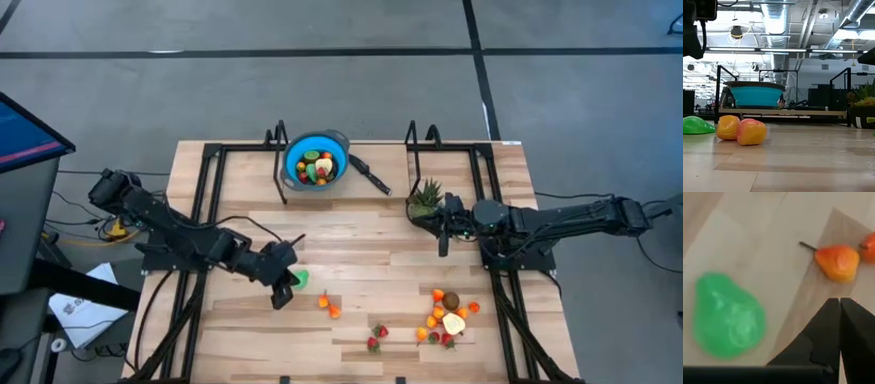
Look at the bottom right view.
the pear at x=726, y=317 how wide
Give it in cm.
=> 4.9
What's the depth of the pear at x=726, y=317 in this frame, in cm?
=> 17.8
